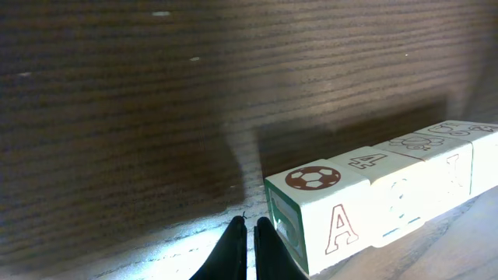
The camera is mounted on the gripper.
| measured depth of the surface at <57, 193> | 8.2 cm |
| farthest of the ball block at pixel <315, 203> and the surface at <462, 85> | The surface at <462, 85> |
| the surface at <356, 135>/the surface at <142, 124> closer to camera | The surface at <142, 124> |
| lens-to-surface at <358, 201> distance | 9.1 cm |
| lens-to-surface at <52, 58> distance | 7.5 cm |
